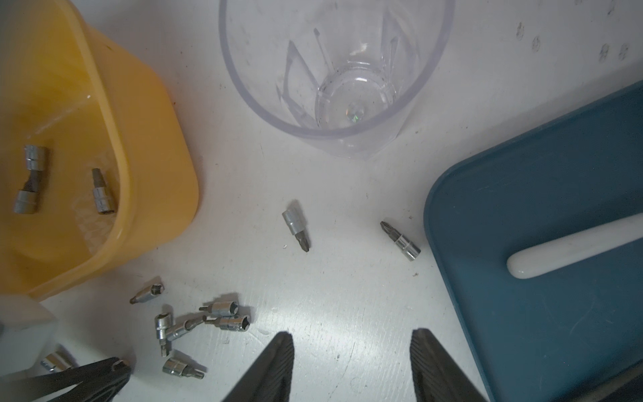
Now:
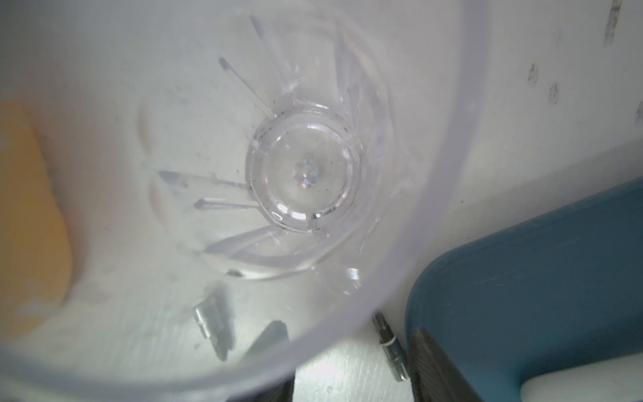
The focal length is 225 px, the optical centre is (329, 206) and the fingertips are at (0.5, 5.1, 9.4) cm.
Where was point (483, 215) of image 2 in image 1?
[481, 138]
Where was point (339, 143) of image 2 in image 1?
[378, 89]
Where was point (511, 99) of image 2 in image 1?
[503, 50]
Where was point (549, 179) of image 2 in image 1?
[531, 109]
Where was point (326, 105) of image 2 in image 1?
[369, 62]
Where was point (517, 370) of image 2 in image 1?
[504, 250]
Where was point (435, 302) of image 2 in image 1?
[439, 205]
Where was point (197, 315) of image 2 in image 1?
[286, 216]
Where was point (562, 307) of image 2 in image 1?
[539, 203]
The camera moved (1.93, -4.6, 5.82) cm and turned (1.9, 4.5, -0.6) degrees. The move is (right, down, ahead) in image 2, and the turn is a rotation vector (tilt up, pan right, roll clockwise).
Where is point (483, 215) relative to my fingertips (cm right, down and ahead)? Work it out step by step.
Match in image 1: (481, 138)
Lens distortion: small, but non-square pixels can throw off triangulation
Depth by eye ≈ 11.4 cm
Right of the camera = (x - centre x) * depth / focal length = (483 - 329) * 11.4 / 225 = 7.8 cm
Down from the camera = (y - centre y) * depth / focal length = (215 - 206) * 11.4 / 225 = 0.5 cm
From the fingertips = (right, down, depth) - fingertips = (7.8, 0.5, 11.4) - (0.5, 5.1, 9.4) = (7.3, -4.6, 2.0) cm
Between the fingers? no
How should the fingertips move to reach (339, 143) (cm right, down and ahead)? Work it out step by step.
Match in image 1: (378, 89)
Lens distortion: small, but non-square pixels can throw off triangulation
Depth by eye ≈ 11.9 cm
Right of the camera ≈ 0.5 cm
Down from the camera ≈ -3.1 cm
From the fingertips = (right, down, depth) - fingertips = (0.5, -3.1, 11.9) - (0.5, 5.1, 9.4) = (0.0, -8.2, 2.5) cm
Between the fingers? no
